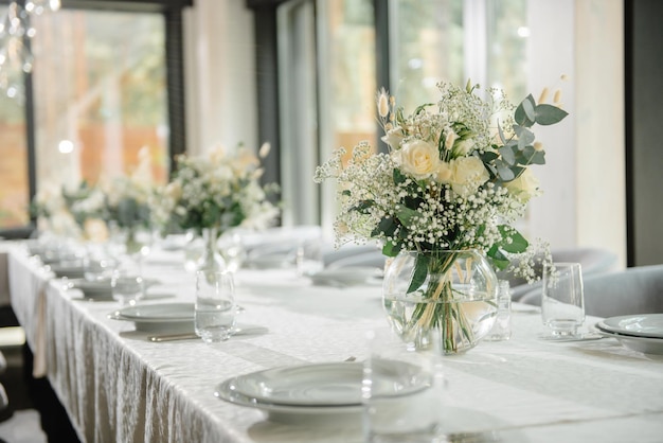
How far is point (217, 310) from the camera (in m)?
1.874
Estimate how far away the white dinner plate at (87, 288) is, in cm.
277.3
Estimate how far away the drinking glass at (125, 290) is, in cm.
257.2
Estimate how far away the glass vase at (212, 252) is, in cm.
335.4
